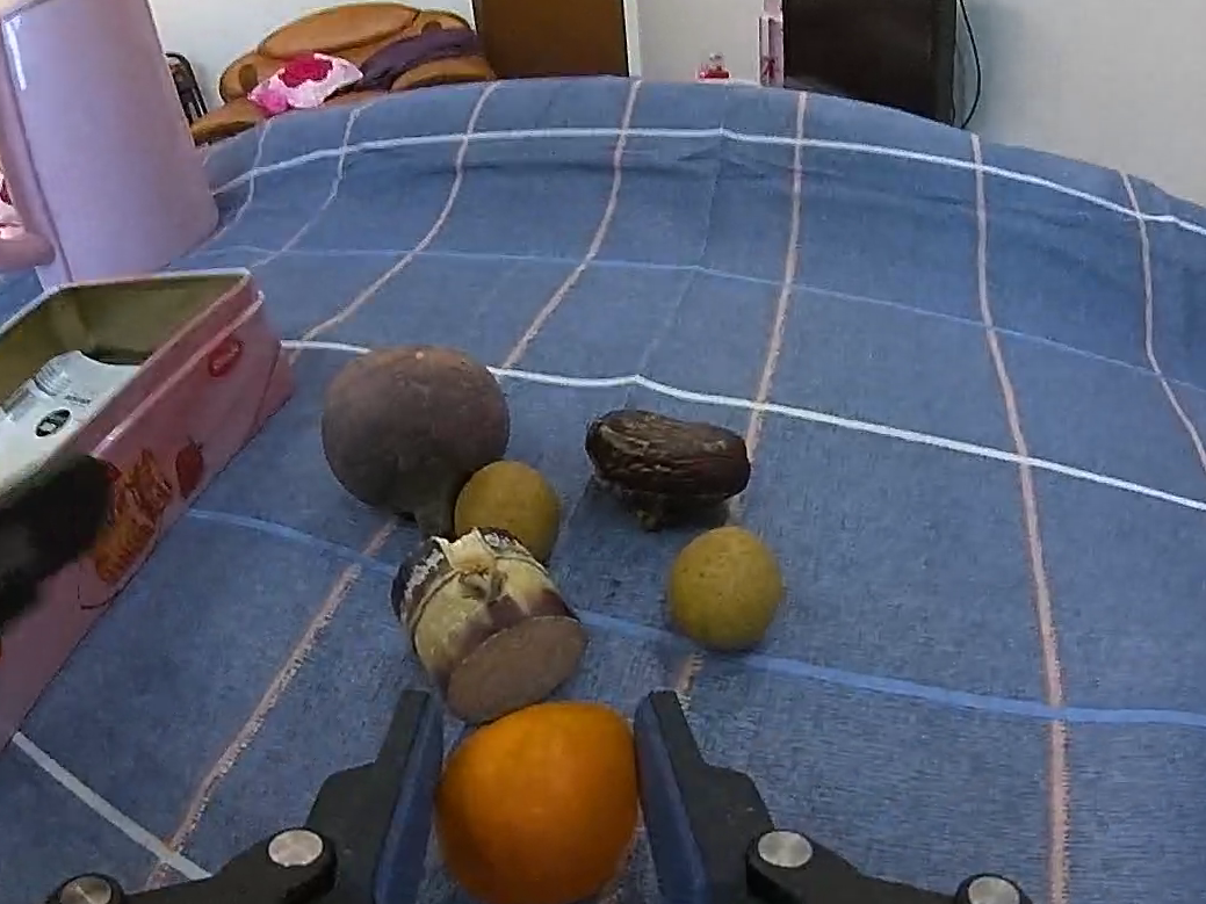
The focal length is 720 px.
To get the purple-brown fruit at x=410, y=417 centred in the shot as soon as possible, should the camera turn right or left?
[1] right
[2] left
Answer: 2
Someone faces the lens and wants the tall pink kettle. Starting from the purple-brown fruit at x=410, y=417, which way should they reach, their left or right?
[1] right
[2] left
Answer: 1
